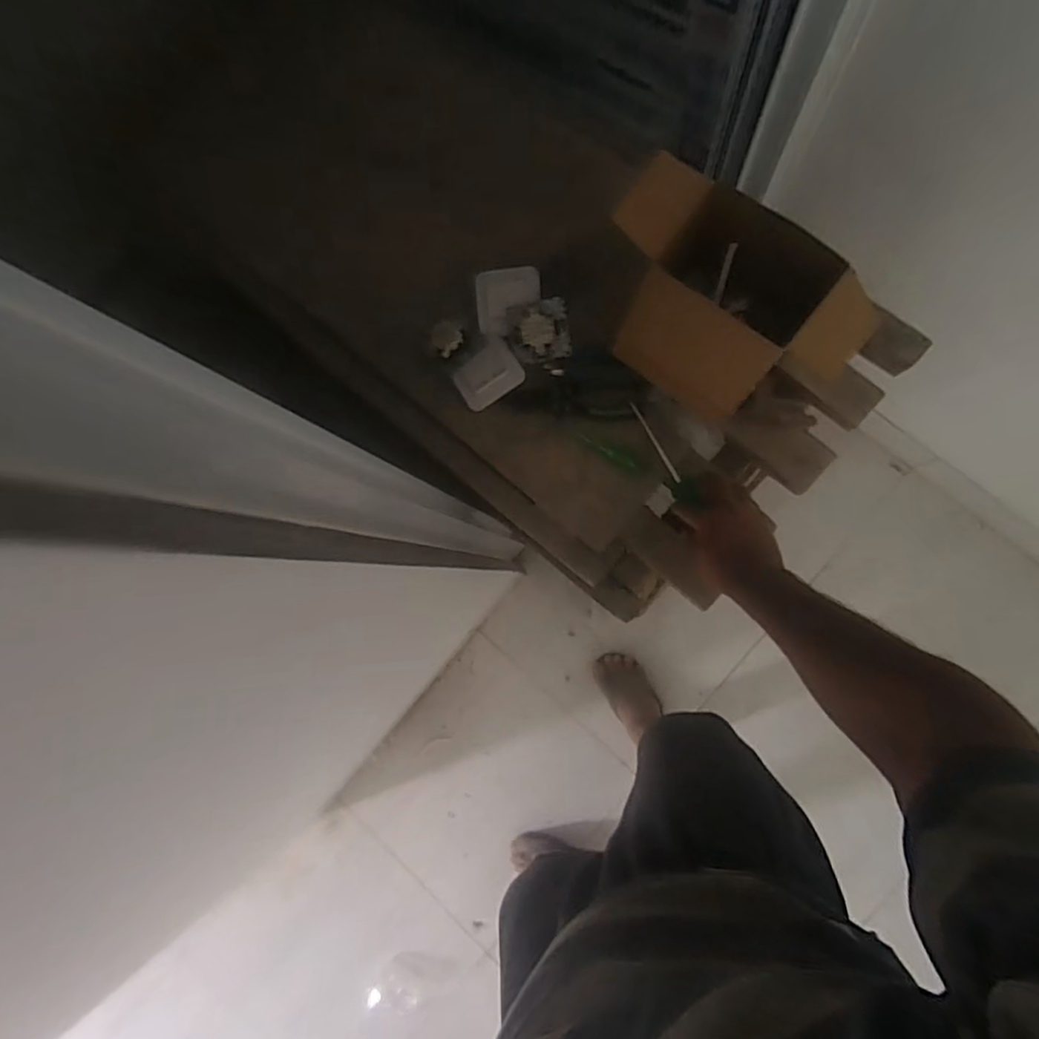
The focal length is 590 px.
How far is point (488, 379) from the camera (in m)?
0.732
